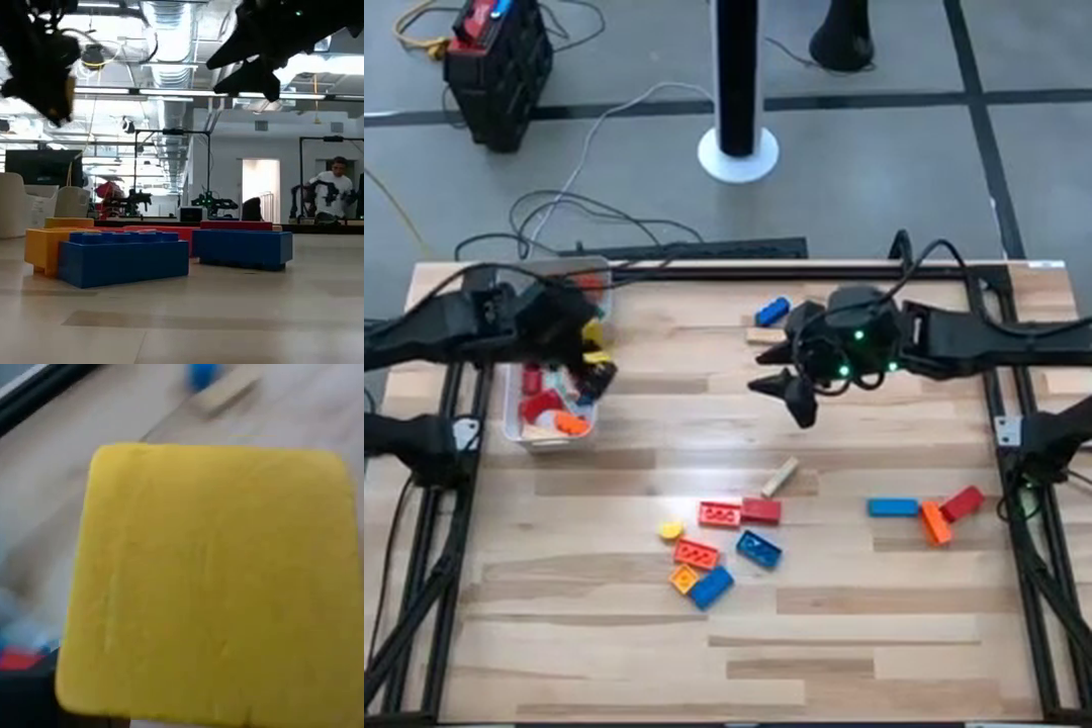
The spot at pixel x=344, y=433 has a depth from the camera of 37.3 cm.
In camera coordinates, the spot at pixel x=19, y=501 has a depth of 29.0 cm.
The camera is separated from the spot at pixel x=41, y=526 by 28.7 cm.
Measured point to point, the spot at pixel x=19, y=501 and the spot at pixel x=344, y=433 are 34.6 cm apart.
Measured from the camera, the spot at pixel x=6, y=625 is 23.6 cm away.
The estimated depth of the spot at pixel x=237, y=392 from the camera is 34.9 cm.
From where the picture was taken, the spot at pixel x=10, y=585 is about 26.6 cm away.
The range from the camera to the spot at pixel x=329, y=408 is 38.1 cm.
